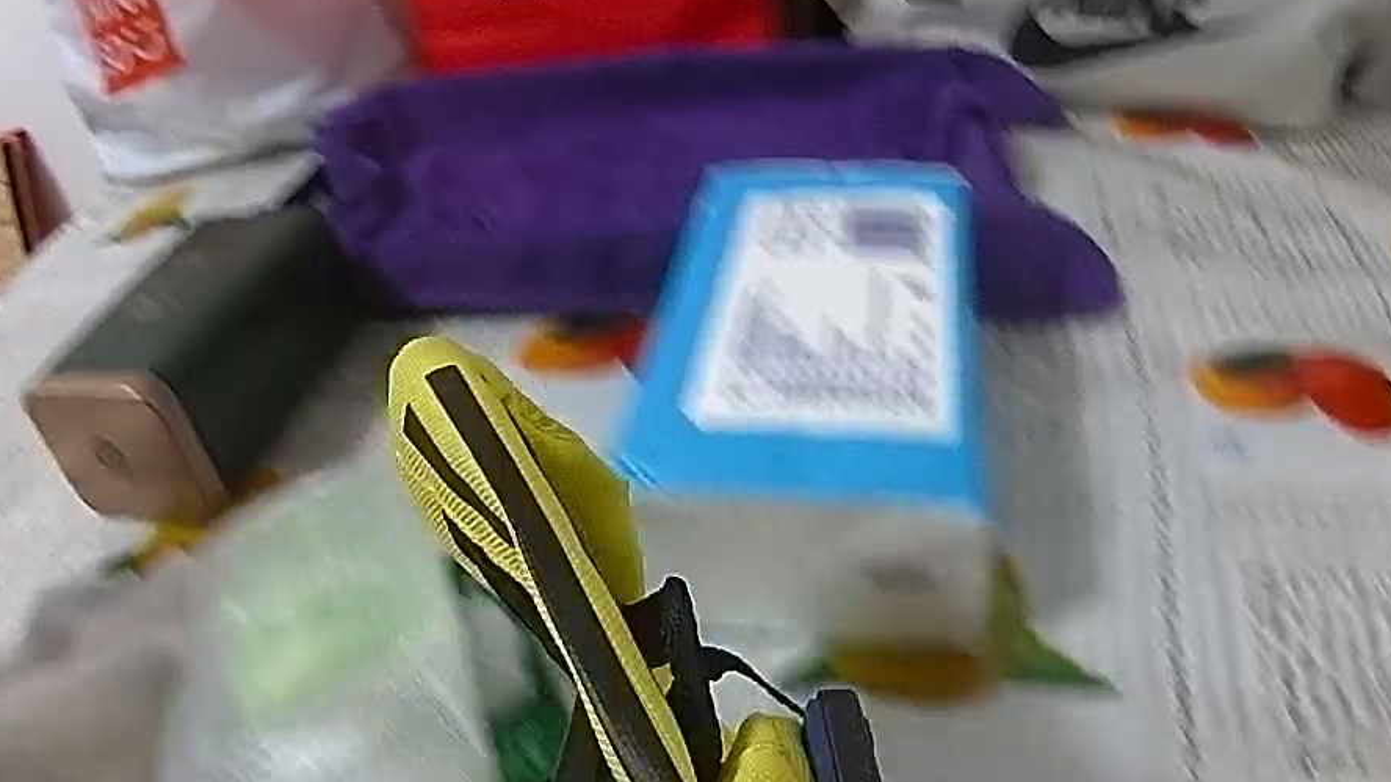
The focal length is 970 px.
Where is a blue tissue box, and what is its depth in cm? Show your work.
Position in the image: (805, 425)
Opposite edges: (633, 405), (979, 405)
Span in the image = 979 - 633 = 346 px
True span ≈ 8.6 cm
Distance = focal length × true span / span in the image = 970 × 8.6 / 346 = 24.1 cm
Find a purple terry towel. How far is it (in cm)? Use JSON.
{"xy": [509, 191], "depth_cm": 46.1}
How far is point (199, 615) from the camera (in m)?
0.21
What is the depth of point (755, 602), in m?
0.24
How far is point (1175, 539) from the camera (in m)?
0.26
